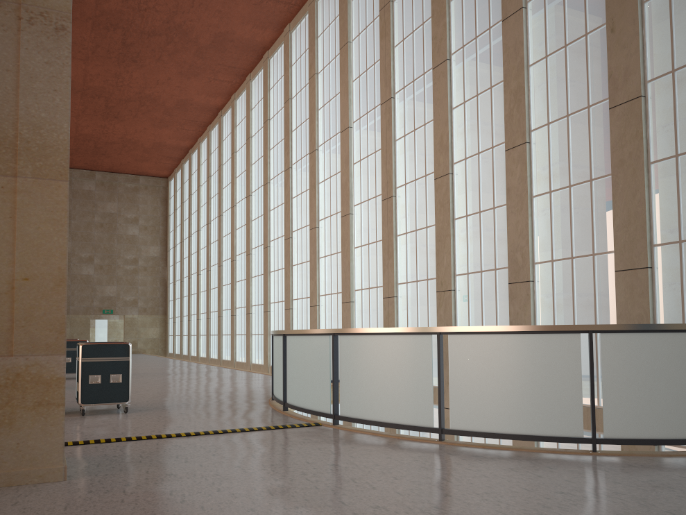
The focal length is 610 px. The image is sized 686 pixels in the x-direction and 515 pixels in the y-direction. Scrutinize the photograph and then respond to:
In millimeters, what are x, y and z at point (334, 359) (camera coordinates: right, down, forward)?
(-152, 1865, 11093)

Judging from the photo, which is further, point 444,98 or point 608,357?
point 444,98

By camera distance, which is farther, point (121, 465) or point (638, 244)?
point (638, 244)

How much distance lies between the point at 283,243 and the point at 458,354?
23015 millimetres

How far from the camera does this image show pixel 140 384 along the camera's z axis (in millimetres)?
20877

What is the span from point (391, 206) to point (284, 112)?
41.2 feet

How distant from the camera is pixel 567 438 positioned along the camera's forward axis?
8372 millimetres

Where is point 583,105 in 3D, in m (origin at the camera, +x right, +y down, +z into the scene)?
(5.49, -3.44, 14.24)

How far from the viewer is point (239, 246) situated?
38764 millimetres

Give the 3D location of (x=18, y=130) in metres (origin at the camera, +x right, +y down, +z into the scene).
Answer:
(-3.78, -1.47, 7.27)

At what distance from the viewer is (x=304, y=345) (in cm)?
1213

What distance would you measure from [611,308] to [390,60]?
12.8 metres

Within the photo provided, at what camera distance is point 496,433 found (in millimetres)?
8773

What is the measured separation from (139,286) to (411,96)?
148ft

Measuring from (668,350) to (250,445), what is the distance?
6.11m

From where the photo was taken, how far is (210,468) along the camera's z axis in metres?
7.54

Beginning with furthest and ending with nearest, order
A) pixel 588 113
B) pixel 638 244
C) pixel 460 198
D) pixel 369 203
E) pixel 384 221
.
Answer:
pixel 369 203
pixel 384 221
pixel 460 198
pixel 588 113
pixel 638 244

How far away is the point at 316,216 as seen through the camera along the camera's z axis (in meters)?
27.5

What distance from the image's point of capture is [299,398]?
1226cm

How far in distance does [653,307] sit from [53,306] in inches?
426

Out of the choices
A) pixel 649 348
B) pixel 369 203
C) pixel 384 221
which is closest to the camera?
pixel 649 348

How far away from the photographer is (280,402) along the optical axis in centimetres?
1346
